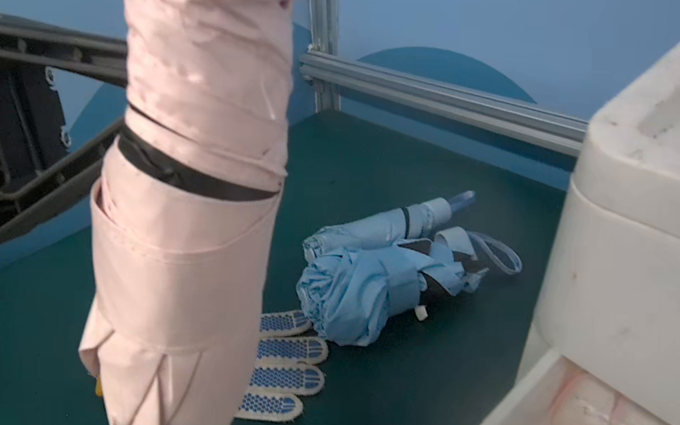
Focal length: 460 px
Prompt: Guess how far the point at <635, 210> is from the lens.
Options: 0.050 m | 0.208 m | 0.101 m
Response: 0.208 m

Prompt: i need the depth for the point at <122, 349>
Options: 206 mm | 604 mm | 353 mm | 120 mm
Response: 120 mm

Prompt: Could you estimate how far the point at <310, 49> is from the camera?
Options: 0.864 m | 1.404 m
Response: 0.864 m

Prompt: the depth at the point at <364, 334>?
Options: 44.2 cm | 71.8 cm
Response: 44.2 cm

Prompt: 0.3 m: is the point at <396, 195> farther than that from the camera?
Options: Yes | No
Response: Yes

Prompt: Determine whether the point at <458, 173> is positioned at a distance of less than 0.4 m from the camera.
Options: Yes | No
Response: No

